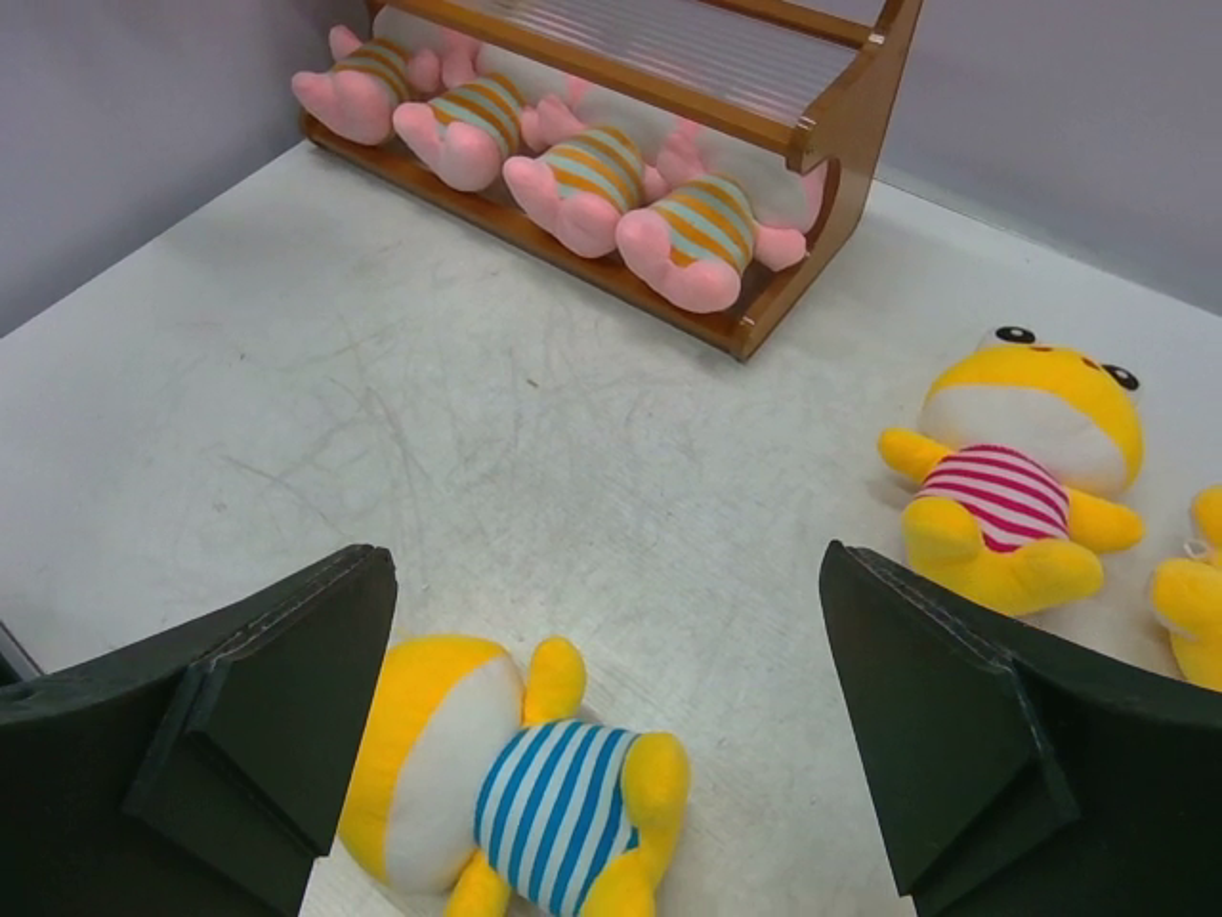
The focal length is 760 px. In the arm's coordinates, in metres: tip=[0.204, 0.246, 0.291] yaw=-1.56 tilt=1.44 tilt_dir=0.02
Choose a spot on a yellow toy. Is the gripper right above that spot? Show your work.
Yellow toy: pixel (1024, 449)
Going straight down, the gripper lands at: (641, 761)
Error right in the image ≈ 0.220 m
Error up in the image ≈ 0.167 m
Image right, in the arm's axes = (cos(yaw), sin(yaw)) = (cos(-1.56), sin(-1.56)) = (0.011, -1.000)
Image up, in the arm's axes = (-sin(yaw), cos(yaw)) = (1.000, 0.011)
Move = error right × image right + error up × image up = 0.220 × (0.011, -1.000) + 0.167 × (1.000, 0.011) = (0.169, -0.218) m
New position = tip + move = (0.204, 0.246) + (0.169, -0.218) = (0.373, 0.028) m
Length of the move = √(0.169² + (-0.218)²) = 0.276 m
Lined up (within 0.02 m)? 0.276 ≥ 0.02, so no
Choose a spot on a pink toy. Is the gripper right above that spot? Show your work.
Pink toy: pixel (736, 211)
Going straight down, the gripper lands at: (641, 761)
Error right in the image ≈ 0.074 m
Error up in the image ≈ 0.357 m
Image right, in the arm's axes = (cos(yaw), sin(yaw)) = (cos(-1.56), sin(-1.56)) = (0.011, -1.000)
Image up, in the arm's axes = (-sin(yaw), cos(yaw)) = (1.000, 0.011)
Move = error right × image right + error up × image up = 0.074 × (0.011, -1.000) + 0.357 × (1.000, 0.011) = (0.358, -0.070) m
New position = tip + move = (0.204, 0.246) + (0.358, -0.070) = (0.562, 0.176) m
Length of the move = √(0.358² + (-0.070)²) = 0.365 m
Lined up (within 0.02 m)? 0.365 ≥ 0.02, so no
